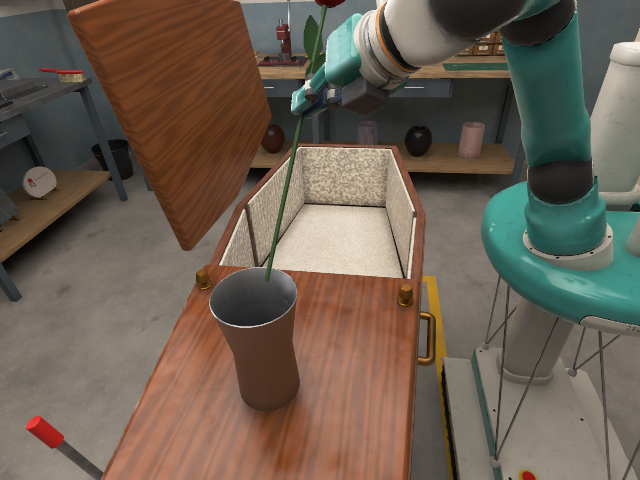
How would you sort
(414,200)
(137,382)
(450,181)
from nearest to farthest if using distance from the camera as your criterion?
(414,200) < (137,382) < (450,181)

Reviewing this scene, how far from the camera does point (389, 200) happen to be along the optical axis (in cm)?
156.7

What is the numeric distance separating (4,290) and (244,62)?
1763 millimetres

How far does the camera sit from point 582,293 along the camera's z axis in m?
0.729

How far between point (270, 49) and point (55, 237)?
6.420 feet

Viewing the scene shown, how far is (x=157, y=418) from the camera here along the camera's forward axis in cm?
61.5

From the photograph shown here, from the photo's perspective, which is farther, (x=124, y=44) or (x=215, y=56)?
(x=215, y=56)

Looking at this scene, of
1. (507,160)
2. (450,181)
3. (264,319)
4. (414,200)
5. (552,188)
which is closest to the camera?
(264,319)

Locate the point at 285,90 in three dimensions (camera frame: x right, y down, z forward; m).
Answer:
(-0.214, -0.926, 2.458)

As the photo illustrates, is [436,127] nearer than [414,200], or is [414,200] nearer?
[414,200]

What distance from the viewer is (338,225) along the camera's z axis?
1.571 meters

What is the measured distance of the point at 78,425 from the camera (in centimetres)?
150.2

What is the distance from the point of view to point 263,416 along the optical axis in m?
0.611

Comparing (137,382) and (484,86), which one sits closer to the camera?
(137,382)

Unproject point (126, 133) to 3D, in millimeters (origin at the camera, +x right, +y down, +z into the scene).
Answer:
(-379, -208, 776)

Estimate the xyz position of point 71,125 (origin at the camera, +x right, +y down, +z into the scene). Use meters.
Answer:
(-2.005, -0.924, 3.201)

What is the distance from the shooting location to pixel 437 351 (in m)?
1.719

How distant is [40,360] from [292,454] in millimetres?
1712

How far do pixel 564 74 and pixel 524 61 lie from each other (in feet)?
0.185

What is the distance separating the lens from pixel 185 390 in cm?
65.3

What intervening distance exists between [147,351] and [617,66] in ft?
6.195

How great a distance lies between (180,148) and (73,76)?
201.6 cm

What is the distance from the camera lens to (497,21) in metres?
0.280
